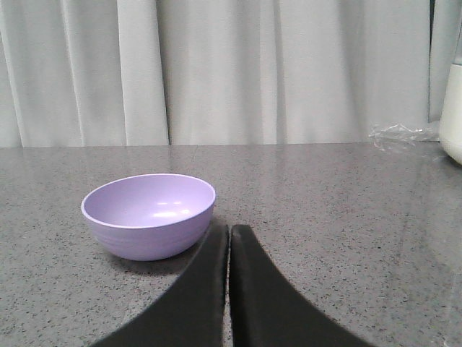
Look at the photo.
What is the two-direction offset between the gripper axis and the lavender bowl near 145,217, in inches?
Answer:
You'd move 3.7 in to the left and 5.3 in down.
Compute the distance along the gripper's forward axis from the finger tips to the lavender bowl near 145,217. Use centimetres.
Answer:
Approximately 26.3 cm.
